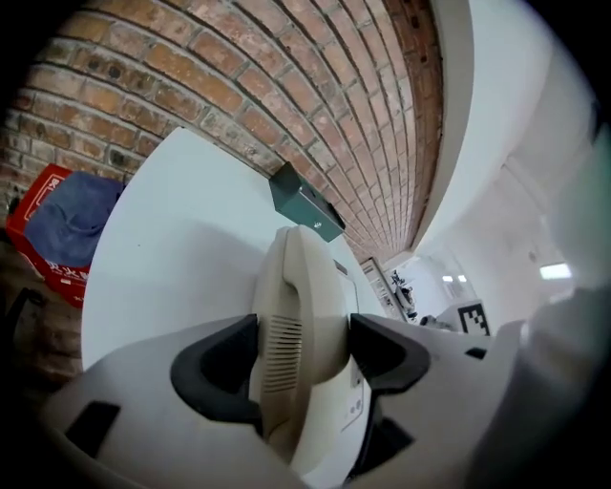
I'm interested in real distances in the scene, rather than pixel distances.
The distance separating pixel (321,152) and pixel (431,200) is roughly 100.8 cm.
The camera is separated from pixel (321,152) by 38.7 cm.
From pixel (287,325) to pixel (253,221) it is 19.8 cm.
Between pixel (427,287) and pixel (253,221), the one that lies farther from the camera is pixel (427,287).
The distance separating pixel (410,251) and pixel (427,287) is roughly 483.3 cm.
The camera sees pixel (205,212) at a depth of 16.6 cm.
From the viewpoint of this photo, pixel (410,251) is 253.4 cm away.
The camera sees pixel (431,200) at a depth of 84.8 cm.
